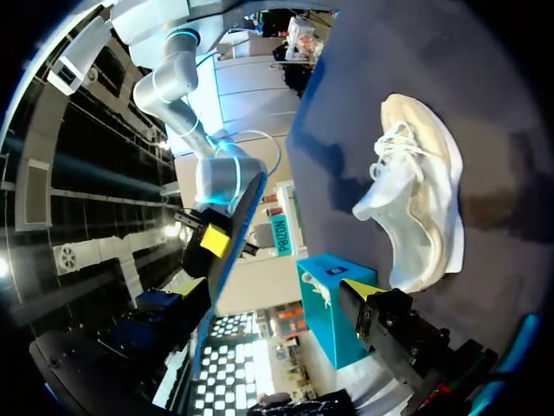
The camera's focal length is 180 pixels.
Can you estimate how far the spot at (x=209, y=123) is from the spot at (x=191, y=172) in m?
Roughly 0.67 metres
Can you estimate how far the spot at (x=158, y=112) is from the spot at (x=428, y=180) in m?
Roughly 0.62 metres
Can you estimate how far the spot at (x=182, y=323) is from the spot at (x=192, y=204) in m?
Roughly 2.29 metres
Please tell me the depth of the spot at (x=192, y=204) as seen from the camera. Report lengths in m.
Roughly 2.13 metres
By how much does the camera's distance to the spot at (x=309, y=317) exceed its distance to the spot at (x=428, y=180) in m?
Roughly 0.57 metres
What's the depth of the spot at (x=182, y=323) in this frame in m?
Roughly 0.07 metres
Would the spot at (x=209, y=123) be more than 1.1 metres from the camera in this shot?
Yep
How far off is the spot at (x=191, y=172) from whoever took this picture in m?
Roughly 2.07 metres
